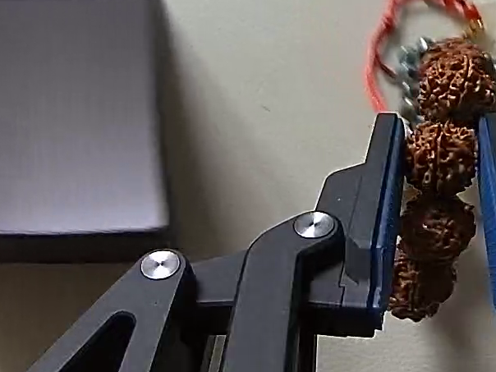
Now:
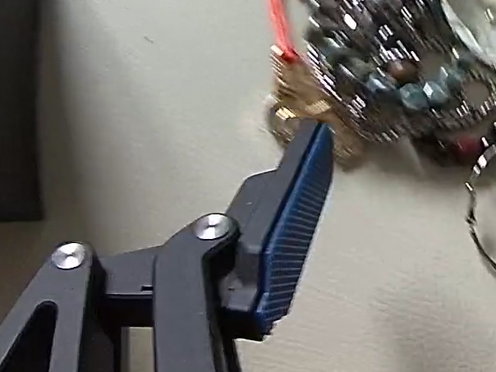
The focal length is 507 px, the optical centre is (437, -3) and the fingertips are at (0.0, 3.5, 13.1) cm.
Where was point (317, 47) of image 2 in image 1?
[410, 121]
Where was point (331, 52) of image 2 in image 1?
[419, 125]
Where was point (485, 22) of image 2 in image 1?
out of view
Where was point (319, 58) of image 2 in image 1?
[411, 129]
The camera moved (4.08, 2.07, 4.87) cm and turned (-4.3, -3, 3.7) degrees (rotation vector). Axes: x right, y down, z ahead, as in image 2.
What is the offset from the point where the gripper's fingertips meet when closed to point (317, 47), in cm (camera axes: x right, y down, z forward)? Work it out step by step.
Same point in image 1: (410, 121)
Lens distortion: small
Corrected for the turn = (410, 121) rotated by (4.3, 3, -3.7) degrees = (443, 82)
Disparity in x = 443 - 317 = 126 px
Pixels from centre = 443 - 437 = 6 px
Depth = (focal length * move right - pixels from centre * move ahead) / disparity = (507 * 4.08 - 6 * 4.87) / 126 = (2068.56 - 29.22) / 126 = 2039.34 / 126 = 16.2 cm
Right of the camera = (x - centre x) * depth / focal length = (317 - 437) * 16.2 / 507 = -3.8 cm
Down from the camera = (y - centre y) * depth / focal length = (47 - (-3)) * 16.2 / 507 = 1.6 cm
From the fingertips = (right, down, depth) - fingertips = (-3.8, 1.6, 16.2) - (0.0, 3.5, 13.1) = (-3.8, -1.9, 3.1) cm
Between the fingers? no
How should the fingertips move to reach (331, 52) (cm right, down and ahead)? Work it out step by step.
Same point in image 1: (419, 125)
Lens distortion: small
Corrected for the turn = (419, 125) rotated by (4.3, 3, -3.7) degrees = (453, 85)
Disparity in x = 453 - 331 = 122 px
Pixels from centre = 453 - 437 = 16 px
Depth = (focal length * move right - pixels from centre * move ahead) / disparity = (507 * 4.08 - 16 * 4.87) / 122 = (2068.56 - 77.92) / 122 = 1990.64 / 122 = 16.3 cm
Right of the camera = (x - centre x) * depth / focal length = (331 - 437) * 16.3 / 507 = -3.4 cm
Down from the camera = (y - centre y) * depth / focal length = (52 - (-3)) * 16.3 / 507 = 1.8 cm
From the fingertips = (right, down, depth) - fingertips = (-3.4, 1.8, 16.3) - (0.0, 3.5, 13.1) = (-3.4, -1.7, 3.2) cm
Between the fingers? no
